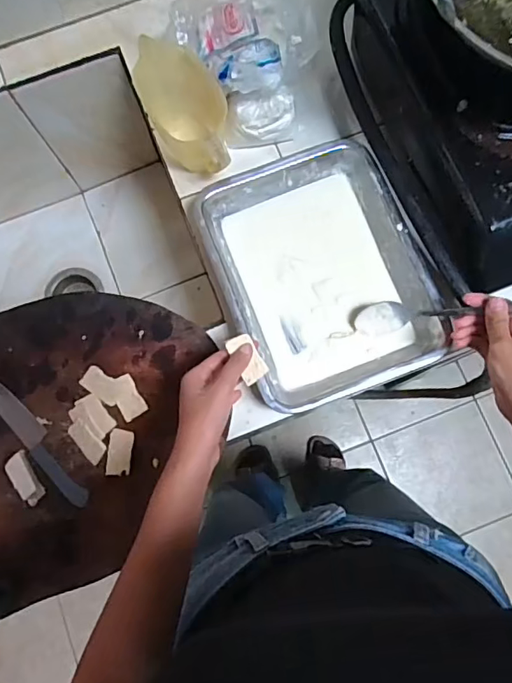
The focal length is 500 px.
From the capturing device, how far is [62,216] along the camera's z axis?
0.93 metres

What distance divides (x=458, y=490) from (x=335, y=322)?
925 millimetres

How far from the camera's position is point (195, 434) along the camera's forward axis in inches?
16.83

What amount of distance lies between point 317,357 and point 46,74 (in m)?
0.50

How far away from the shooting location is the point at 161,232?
896mm

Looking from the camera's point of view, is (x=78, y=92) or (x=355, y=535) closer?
(x=355, y=535)

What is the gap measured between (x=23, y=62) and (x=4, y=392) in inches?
18.18

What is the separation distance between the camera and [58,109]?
73.3cm

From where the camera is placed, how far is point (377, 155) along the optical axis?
1.902 feet

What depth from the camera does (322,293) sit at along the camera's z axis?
58.8 centimetres

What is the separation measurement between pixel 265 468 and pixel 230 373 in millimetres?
876

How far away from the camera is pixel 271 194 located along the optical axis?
60.5cm

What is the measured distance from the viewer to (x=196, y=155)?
61.0cm

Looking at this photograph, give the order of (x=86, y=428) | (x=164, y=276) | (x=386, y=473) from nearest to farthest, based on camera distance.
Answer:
(x=86, y=428) → (x=164, y=276) → (x=386, y=473)

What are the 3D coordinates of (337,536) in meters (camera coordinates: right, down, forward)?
(0.066, 0.159, 0.410)

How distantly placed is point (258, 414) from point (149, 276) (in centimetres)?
41.5

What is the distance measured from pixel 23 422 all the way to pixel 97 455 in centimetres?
9.1

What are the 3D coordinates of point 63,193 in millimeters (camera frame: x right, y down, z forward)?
(-355, -273, 927)

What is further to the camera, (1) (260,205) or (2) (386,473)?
(2) (386,473)

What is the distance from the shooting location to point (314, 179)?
2.007 ft

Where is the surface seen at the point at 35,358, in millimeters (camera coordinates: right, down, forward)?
(-247, 19, 566)

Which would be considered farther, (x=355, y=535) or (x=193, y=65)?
(x=193, y=65)

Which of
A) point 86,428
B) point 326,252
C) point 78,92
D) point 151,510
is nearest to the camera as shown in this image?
point 151,510
